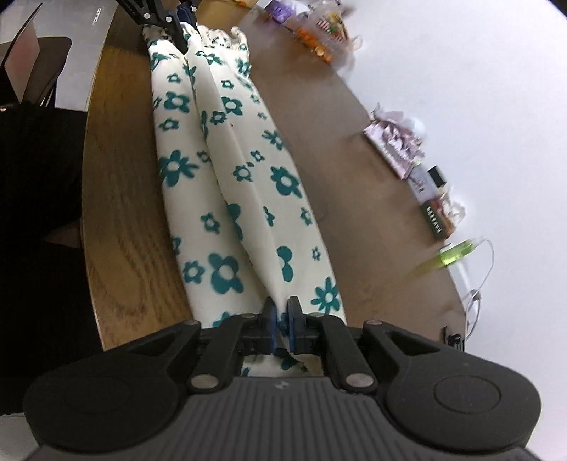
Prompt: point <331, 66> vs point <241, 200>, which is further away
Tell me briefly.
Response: Point <331, 66> is further away.

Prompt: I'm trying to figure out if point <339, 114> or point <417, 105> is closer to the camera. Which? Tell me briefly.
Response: Closer: point <339, 114>

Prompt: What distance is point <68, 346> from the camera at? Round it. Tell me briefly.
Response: Roughly 7 inches.

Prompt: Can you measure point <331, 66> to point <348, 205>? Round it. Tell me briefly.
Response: It's about 28 inches.

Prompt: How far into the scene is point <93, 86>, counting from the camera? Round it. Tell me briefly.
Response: Close to 6 inches.

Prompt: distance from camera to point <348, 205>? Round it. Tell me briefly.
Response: Roughly 14 inches.

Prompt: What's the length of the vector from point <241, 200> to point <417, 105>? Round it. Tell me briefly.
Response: Roughly 30 inches.

